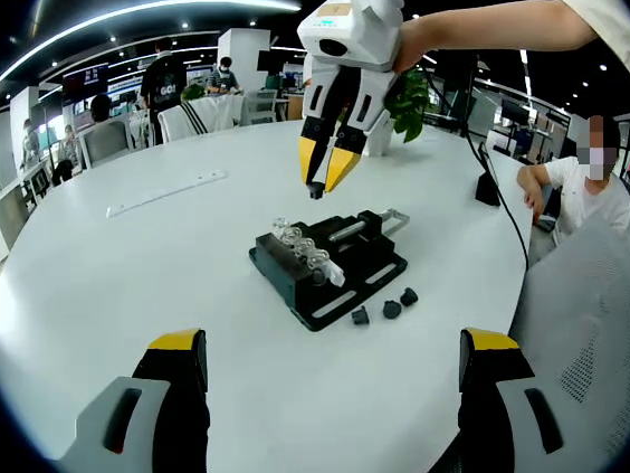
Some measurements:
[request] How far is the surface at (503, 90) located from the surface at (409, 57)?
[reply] 635.3 cm.
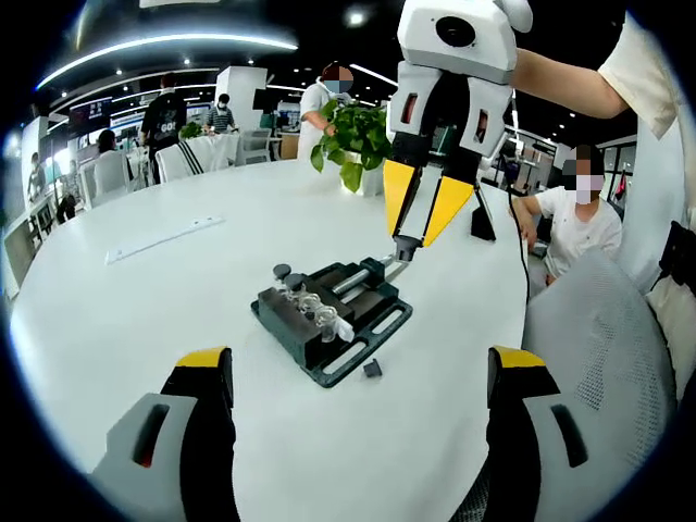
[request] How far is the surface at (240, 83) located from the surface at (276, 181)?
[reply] 485.0 cm.
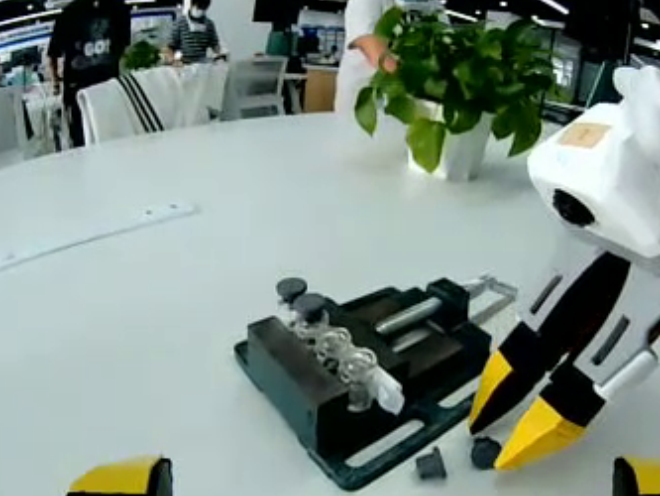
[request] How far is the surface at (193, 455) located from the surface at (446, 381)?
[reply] 16.8 cm.
